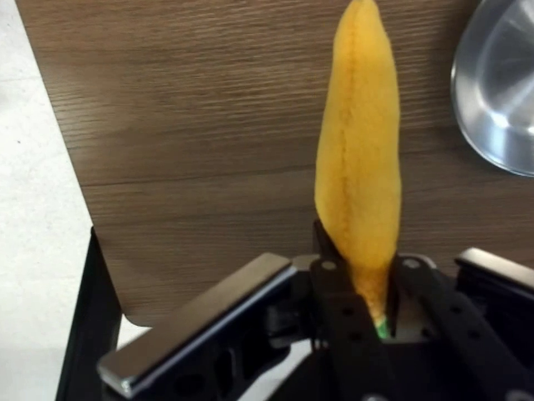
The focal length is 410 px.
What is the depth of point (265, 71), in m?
0.26
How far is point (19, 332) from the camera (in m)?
1.46
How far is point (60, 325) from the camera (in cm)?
143.7
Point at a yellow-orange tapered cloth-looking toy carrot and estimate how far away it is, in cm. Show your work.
Location: (361, 138)
Opposite edges: (316, 167), (399, 169)
Size in pixels = sqrt((399 - 316)**2 + (169 - 167)**2) = 83 px
True size ~ 2.8 cm
Depth = focal length * true size / size in pixels = 410 * 2.8 / 83 = 13.8 cm
